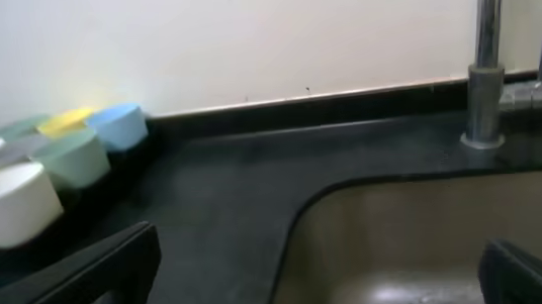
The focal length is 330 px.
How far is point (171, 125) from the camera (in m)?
0.541
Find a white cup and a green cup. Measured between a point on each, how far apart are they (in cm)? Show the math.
White cup: pixel (29, 208), depth: about 34.2 cm
Green cup: pixel (72, 158), depth: about 39.9 cm
Gap in the image plane: about 4.8 cm
Depth gap = 39.9 - 34.2 = 5.7 cm
Total distance = sqrt(gap in the image plane^2 + depth gap^2) = sqrt(4.8^2 + 5.7^2) = 7.5 cm
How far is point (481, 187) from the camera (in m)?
0.353
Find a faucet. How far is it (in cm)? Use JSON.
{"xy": [494, 97], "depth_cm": 35.8}
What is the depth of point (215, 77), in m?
0.510
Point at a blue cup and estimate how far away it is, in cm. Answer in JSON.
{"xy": [116, 123], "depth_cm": 47.1}
